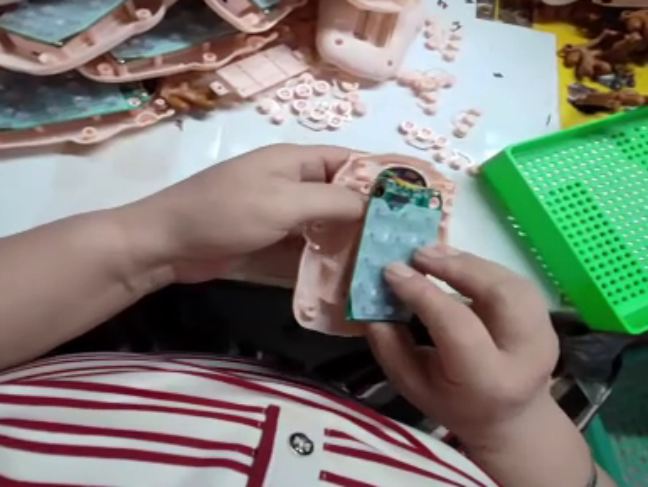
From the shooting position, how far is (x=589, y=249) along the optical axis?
12.80 inches

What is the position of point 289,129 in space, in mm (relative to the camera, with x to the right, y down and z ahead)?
(-20, -88, 312)

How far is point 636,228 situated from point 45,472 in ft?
1.112

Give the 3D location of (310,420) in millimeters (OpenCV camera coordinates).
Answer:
(-6, 92, 223)

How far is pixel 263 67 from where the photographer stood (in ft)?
0.994

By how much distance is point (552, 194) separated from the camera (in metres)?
0.328

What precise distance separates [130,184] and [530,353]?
0.221 meters

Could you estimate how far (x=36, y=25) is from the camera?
23.5 centimetres

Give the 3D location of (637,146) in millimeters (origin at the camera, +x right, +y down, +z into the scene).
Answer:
(203, -83, 352)

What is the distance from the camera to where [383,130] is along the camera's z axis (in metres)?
0.322

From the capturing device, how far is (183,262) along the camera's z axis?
0.747 feet

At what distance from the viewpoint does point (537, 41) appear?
0.369 metres

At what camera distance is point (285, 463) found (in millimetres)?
203

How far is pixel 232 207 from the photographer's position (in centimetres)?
21.3

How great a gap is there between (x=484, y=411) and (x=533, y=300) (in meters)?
0.064

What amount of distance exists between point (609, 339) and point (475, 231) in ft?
0.748
